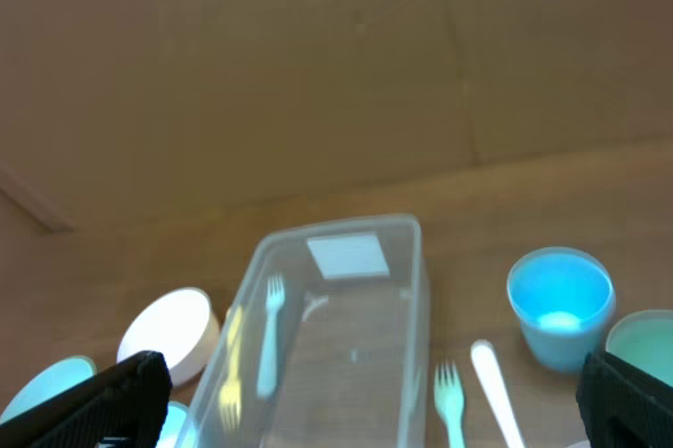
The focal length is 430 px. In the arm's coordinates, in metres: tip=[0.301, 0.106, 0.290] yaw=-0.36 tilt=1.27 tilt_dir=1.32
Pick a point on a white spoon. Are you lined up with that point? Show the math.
White spoon: pixel (484, 360)
Spot straight below the gripper: below the picture
Offset right in the picture ≈ 0.011 m
Offset up in the picture ≈ 0.158 m
Picture right, in the arm's axes = (cos(yaw), sin(yaw)) = (cos(-0.36), sin(-0.36)) = (0.936, -0.352)
Picture up, in the arm's axes = (-sin(yaw), cos(yaw)) = (0.352, 0.936)
Move = offset right · picture right + offset up · picture up = 0.011 · (0.936, -0.352) + 0.158 · (0.352, 0.936) = (0.066, 0.144) m
New position = tip + move = (0.301, 0.106) + (0.066, 0.144) = (0.367, 0.250) m
Length of the move = √(0.066² + 0.144²) = 0.158 m
Lined up (within 0.02 m)? 0.158 ≥ 0.02, so no
